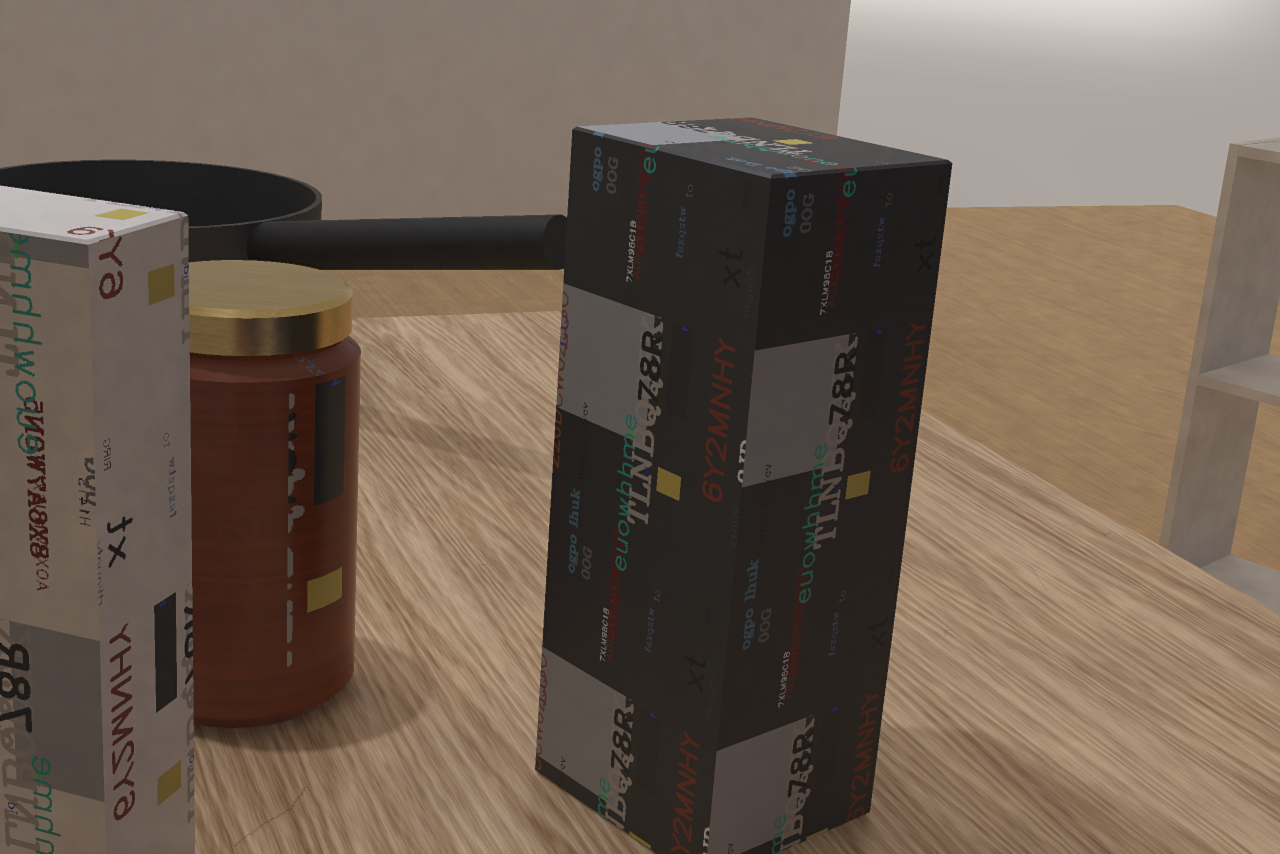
<question>Please tell me the depth of the spot at (x=946, y=765) as seen from the camera.</question>
<answer>0.534 m</answer>
<question>So how much further back is the jar at pixel (x=271, y=489) than the box at pixel (x=732, y=474), then?</question>
<answer>0.071 m</answer>
<question>How far back from the lens is the spot at (x=641, y=651)?</question>
<answer>0.465 m</answer>
<question>Compute the depth difference, the spot at (x=787, y=12) minus the spot at (x=1003, y=477).</question>
<answer>4.681 m</answer>
<question>Tell me the distance between the camera and the spot at (x=252, y=587).</question>
<answer>0.505 m</answer>
<question>Where along the depth axis is the spot at (x=305, y=639), counting from the camera?</question>
<answer>0.520 m</answer>
